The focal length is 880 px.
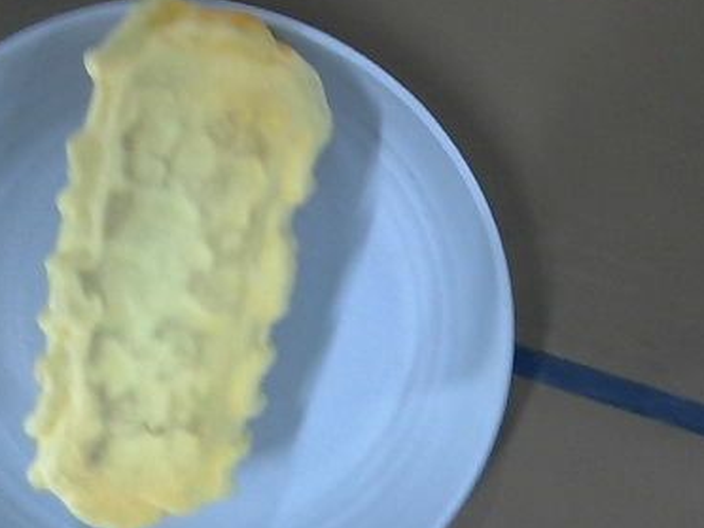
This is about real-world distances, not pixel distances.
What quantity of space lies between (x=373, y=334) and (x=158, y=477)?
81mm

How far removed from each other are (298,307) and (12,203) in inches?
3.83

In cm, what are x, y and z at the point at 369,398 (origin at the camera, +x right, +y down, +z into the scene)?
(0.6, 4.4, 29.0)

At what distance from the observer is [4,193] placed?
0.920 ft

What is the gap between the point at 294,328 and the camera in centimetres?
28.7

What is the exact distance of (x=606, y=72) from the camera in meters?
0.274

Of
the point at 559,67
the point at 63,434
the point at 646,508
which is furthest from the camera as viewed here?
the point at 646,508

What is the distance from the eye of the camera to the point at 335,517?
29.0 centimetres

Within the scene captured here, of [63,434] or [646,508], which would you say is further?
[646,508]

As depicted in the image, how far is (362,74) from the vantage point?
0.253 metres

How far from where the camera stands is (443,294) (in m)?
0.279

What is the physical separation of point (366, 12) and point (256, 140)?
2.78 inches

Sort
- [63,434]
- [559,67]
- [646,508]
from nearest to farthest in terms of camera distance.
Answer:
1. [63,434]
2. [559,67]
3. [646,508]

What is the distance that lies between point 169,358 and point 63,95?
0.298 ft

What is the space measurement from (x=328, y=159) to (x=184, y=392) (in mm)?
84

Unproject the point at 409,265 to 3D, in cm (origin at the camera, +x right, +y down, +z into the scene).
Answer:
(1.9, 0.1, 28.4)

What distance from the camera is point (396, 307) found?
285 millimetres

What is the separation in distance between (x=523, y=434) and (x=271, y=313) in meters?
0.101

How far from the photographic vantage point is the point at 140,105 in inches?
8.85

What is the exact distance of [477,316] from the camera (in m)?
0.271

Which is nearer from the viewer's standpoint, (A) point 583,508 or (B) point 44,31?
(B) point 44,31

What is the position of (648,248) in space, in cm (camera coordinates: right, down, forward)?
(9.5, -0.5, 28.2)

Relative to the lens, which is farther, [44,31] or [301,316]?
[301,316]
